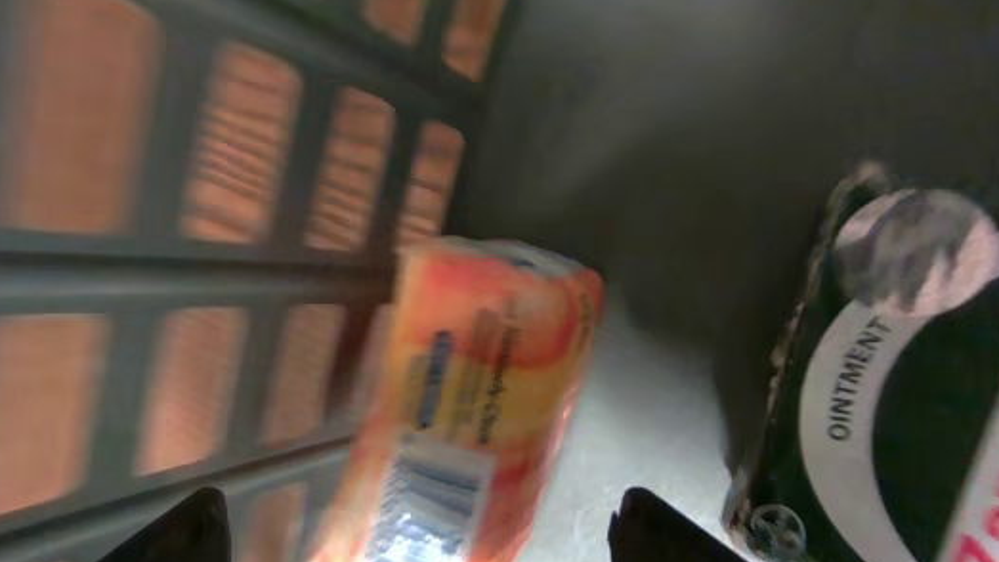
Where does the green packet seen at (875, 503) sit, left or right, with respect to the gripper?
right
